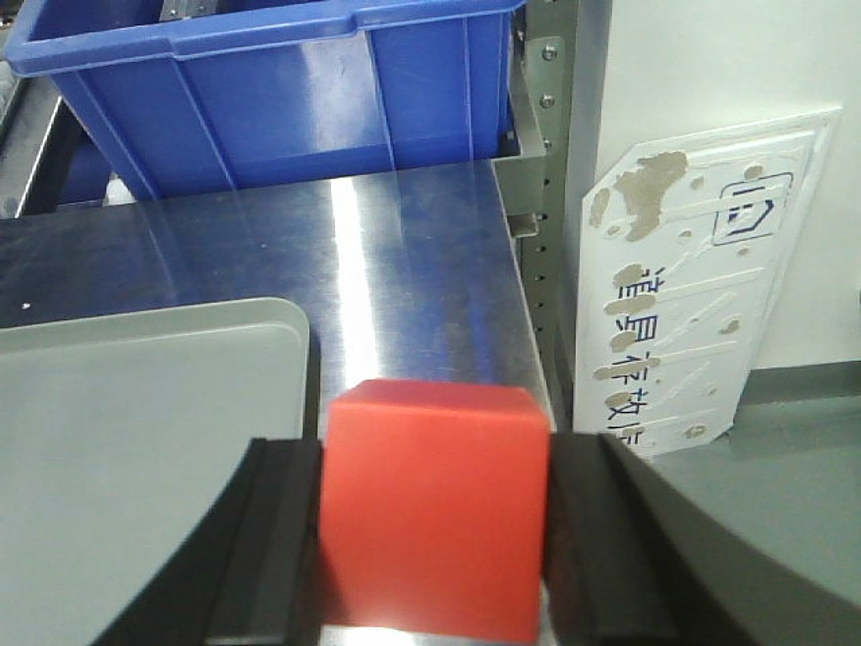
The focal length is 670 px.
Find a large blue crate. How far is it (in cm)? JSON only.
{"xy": [264, 93], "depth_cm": 48.5}
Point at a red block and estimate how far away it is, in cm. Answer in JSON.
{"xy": [435, 467], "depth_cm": 9.7}
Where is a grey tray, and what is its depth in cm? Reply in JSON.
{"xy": [132, 413], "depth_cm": 38.9}
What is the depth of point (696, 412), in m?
1.117
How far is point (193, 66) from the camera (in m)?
0.461
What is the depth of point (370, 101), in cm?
49.9
